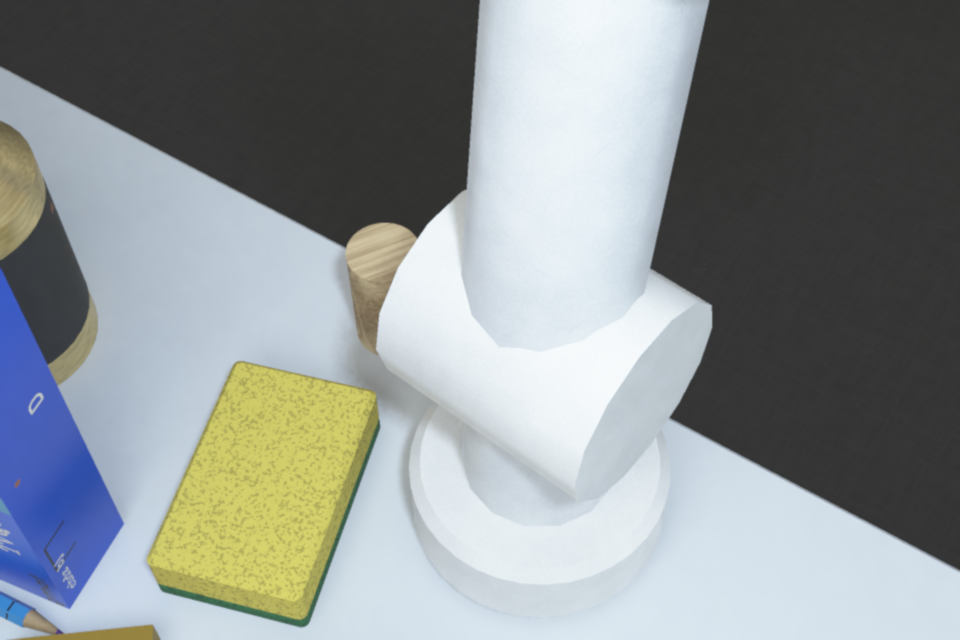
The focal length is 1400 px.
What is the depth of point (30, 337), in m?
0.415
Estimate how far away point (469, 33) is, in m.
1.789
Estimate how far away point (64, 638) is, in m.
0.477
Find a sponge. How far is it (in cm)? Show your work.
Location: (267, 494)
Opposite edges: (222, 607), (306, 375)
Size in pixels = sqrt((306 - 222)^2 + (607 - 375)^2) = 247 px
Real size: about 8.9 cm
Distance = focal length * real size / size in pixels = 1400 * 8.9 / 247 = 50.4 cm
